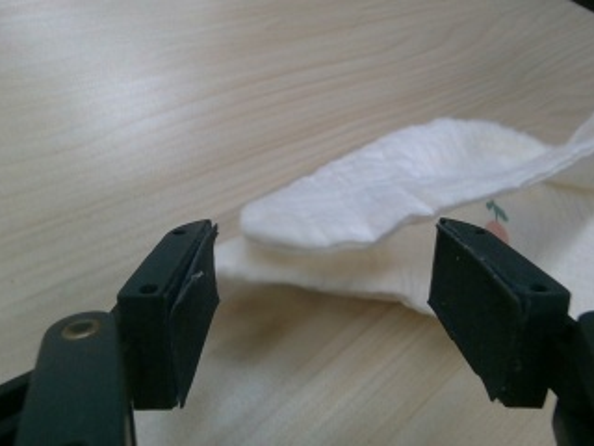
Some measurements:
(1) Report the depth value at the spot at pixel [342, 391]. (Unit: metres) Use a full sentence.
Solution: The z-distance from the camera to the spot at pixel [342, 391] is 0.138 metres.
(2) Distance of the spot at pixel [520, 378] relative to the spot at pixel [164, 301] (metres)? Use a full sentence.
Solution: The spot at pixel [520, 378] lies at a distance from the spot at pixel [164, 301] of about 0.064 metres.
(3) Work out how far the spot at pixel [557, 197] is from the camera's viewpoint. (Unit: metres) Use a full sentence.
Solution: The distance between the camera and the spot at pixel [557, 197] comes out to 0.222 metres.
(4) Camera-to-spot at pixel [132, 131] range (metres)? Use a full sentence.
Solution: The distance between the lens and the spot at pixel [132, 131] is 0.192 metres.
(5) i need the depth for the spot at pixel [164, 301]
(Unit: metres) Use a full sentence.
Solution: Looking through the camera, the spot at pixel [164, 301] is about 0.068 metres away.
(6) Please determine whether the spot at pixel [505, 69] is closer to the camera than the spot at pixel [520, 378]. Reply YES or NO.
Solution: NO
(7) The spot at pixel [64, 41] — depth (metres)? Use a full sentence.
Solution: The z-distance from the camera to the spot at pixel [64, 41] is 0.224 metres.
